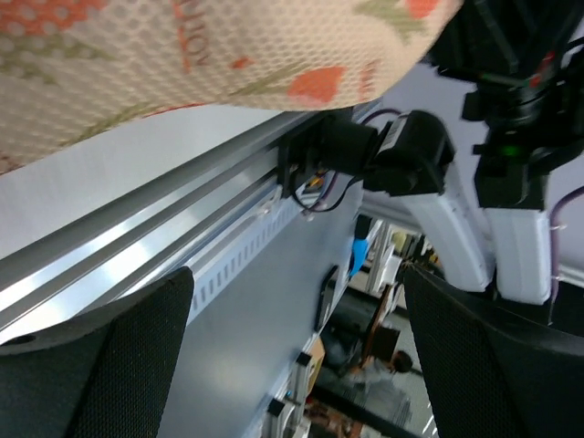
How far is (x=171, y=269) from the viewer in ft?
0.84

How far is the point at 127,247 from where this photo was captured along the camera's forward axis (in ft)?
0.70

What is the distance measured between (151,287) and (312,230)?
441 millimetres

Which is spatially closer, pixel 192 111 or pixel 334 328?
pixel 192 111

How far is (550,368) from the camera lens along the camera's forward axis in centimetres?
5.9

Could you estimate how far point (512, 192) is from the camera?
313mm

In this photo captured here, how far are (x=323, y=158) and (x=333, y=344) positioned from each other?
384.9 centimetres

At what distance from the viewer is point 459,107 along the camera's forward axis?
631 mm

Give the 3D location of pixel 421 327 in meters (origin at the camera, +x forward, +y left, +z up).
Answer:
(0.121, -0.042, -0.036)

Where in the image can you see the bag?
[182, 56]

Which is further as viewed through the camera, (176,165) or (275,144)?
(275,144)

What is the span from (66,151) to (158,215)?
0.08 m

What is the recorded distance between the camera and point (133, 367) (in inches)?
3.77

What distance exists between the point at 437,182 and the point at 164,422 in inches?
13.43

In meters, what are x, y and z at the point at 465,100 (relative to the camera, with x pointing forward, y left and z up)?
(0.296, -0.141, 0.100)

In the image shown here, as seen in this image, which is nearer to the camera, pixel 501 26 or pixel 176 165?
pixel 501 26

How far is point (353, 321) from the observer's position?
4033mm

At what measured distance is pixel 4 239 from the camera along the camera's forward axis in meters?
0.15
